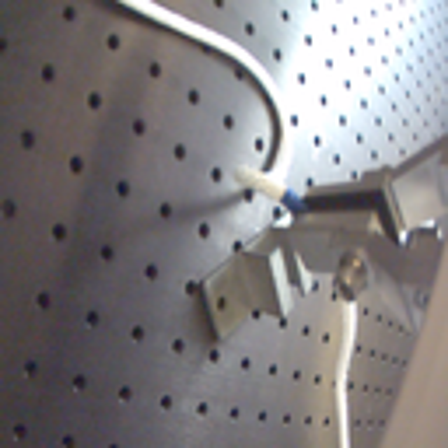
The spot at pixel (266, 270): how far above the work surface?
It's 23 mm up.

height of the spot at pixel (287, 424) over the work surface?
Its height is 0 mm.

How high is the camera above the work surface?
The camera is at 168 mm.

